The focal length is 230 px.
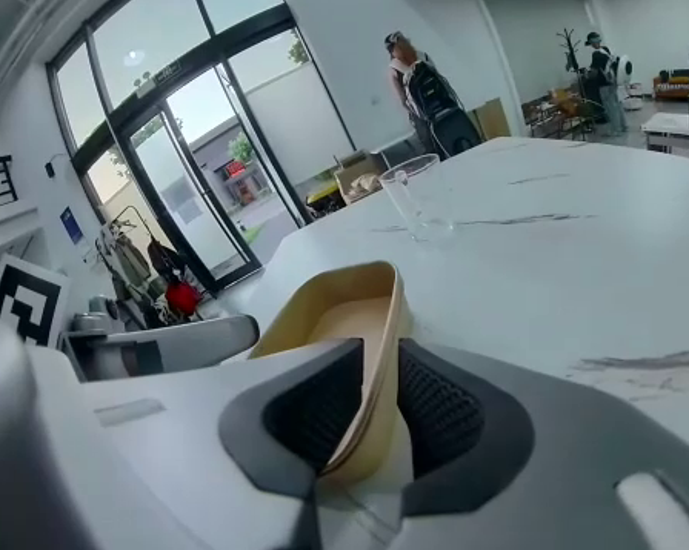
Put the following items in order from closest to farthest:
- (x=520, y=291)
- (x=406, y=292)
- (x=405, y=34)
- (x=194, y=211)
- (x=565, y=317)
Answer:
(x=565, y=317)
(x=520, y=291)
(x=406, y=292)
(x=405, y=34)
(x=194, y=211)

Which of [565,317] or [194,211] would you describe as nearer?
[565,317]

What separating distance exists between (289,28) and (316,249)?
9.760 feet

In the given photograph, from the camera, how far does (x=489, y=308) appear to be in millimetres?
169

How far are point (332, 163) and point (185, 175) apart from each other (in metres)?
1.81

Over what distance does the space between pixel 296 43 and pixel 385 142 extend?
158.2 cm

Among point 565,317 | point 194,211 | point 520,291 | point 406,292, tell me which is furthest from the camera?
point 194,211

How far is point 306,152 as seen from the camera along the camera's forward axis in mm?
2463

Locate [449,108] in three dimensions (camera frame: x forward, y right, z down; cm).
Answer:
(123.3, 70.5, -114.2)

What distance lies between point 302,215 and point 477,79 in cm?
275.4

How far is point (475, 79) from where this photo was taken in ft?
6.08

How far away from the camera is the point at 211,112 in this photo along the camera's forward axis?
2180mm

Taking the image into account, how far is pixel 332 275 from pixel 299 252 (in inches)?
10.73

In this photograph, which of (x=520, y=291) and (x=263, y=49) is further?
(x=263, y=49)

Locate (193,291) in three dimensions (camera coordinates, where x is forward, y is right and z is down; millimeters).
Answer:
(2741, -1871, 248)

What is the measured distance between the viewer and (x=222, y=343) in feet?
0.52

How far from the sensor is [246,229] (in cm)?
295.0

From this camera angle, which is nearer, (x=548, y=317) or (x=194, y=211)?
(x=548, y=317)

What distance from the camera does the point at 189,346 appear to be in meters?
0.14

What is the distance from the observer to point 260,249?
3094 mm

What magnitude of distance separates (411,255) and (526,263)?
0.14 m

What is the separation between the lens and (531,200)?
23.3 centimetres

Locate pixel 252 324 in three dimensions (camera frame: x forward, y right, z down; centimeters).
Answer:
(17.5, -6.9, 3.8)
